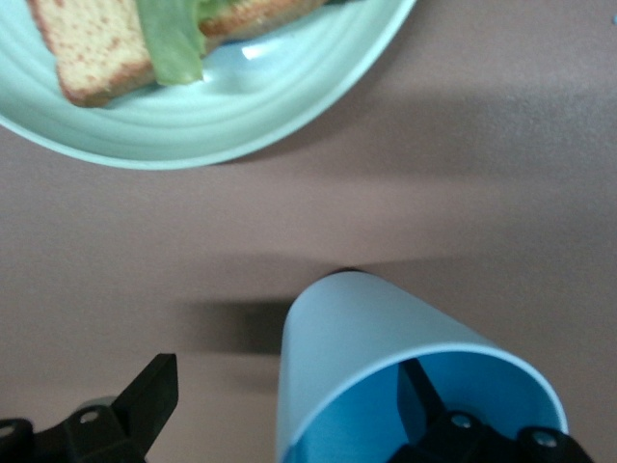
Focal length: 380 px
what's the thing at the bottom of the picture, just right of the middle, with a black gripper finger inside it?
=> it's a light blue cup tipped toward the camera.
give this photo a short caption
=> robot gripper at a table setting
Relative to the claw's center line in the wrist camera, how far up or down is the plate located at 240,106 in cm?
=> up 11.3 cm
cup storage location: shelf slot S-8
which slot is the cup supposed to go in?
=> the cup should go in shelf slot S-8.
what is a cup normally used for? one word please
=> drinking
